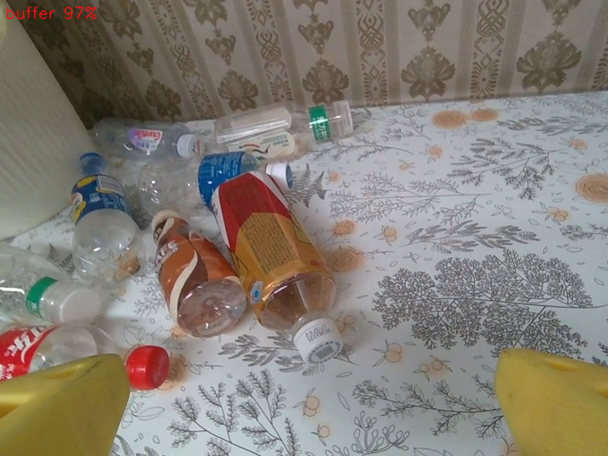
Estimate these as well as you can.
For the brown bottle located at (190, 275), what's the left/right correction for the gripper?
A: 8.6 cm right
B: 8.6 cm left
B: 8.6 cm left
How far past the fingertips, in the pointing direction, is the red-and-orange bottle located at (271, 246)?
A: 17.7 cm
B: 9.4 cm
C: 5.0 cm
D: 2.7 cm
A: 17.7 cm
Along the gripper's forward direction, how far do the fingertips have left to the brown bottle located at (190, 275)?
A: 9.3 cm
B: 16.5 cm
B: 16.5 cm
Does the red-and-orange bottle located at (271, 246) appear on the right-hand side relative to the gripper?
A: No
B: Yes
A: No
